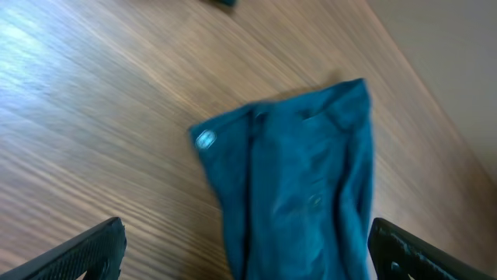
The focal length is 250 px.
measured depth of the button at x=206, y=138: 313mm
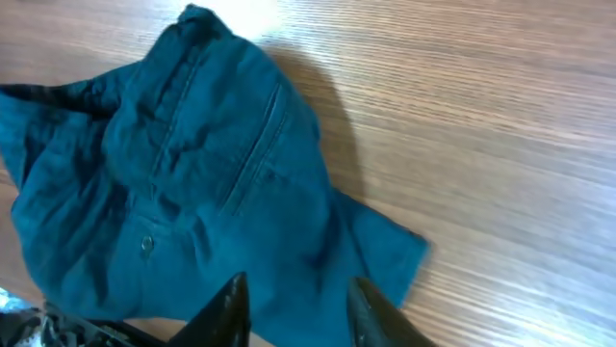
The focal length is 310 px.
measured depth of the navy cloth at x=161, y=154: 223mm
